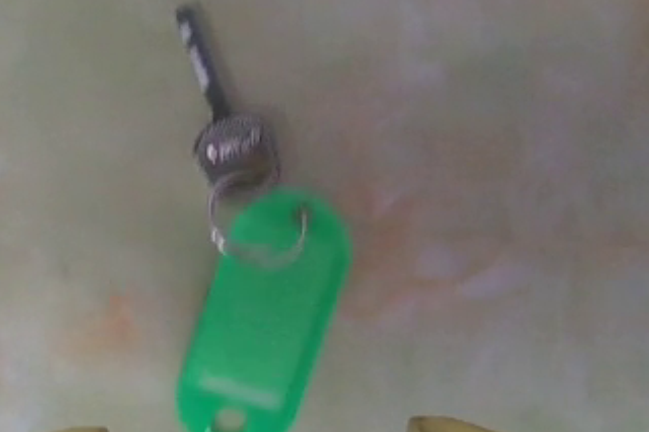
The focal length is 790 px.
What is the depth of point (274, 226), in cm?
13.8
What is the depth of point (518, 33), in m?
0.145
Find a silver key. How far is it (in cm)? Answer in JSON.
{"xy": [236, 155], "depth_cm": 14.0}
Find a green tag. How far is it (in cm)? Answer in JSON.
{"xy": [268, 311], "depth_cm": 13.8}
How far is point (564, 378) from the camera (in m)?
0.148
